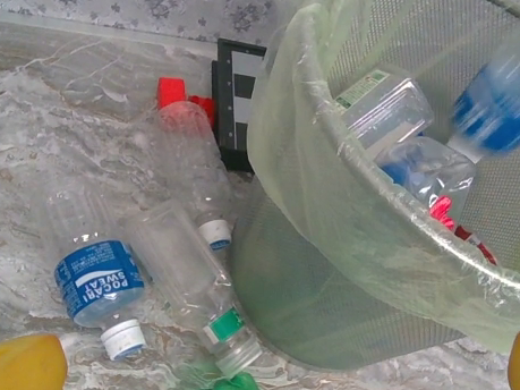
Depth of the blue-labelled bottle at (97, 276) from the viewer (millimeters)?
about 354 mm
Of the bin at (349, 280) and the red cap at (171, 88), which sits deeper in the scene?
the red cap
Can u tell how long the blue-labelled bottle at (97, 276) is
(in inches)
about 6 in
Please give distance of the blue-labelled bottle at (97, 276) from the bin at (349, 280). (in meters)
about 0.21 m
